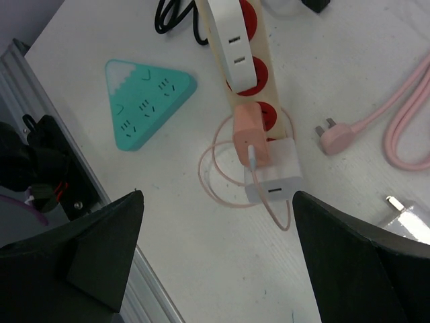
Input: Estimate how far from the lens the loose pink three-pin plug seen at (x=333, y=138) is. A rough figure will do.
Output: The loose pink three-pin plug seen at (x=333, y=138) lies at roughly 29 centimeters from the camera.
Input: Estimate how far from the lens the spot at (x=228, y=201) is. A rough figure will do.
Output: The spot at (x=228, y=201) lies at roughly 36 centimeters from the camera.
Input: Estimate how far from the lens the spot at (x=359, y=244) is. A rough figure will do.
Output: The spot at (x=359, y=244) lies at roughly 8 centimeters from the camera.
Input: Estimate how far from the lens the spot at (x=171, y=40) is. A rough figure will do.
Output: The spot at (x=171, y=40) lies at roughly 41 centimeters from the camera.
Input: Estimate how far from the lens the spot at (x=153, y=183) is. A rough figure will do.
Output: The spot at (x=153, y=183) lies at roughly 40 centimeters from the camera.
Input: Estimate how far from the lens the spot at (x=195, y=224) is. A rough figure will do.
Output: The spot at (x=195, y=224) lies at roughly 38 centimeters from the camera.
